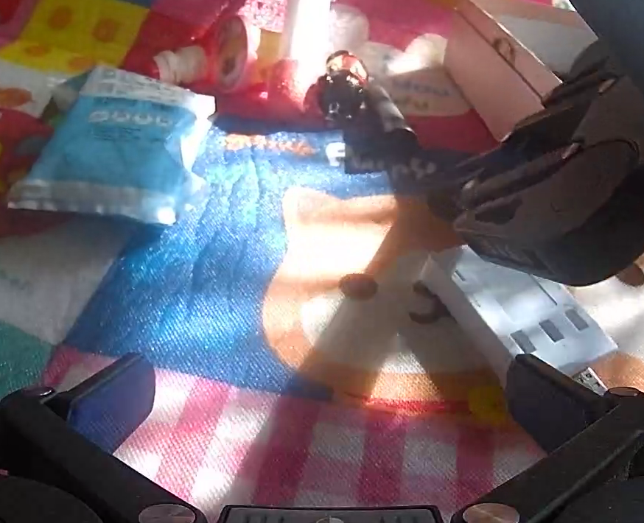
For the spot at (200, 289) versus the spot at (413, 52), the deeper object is the spot at (413, 52).
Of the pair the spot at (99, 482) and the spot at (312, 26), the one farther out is the spot at (312, 26).
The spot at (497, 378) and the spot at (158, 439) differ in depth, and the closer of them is the spot at (158, 439).
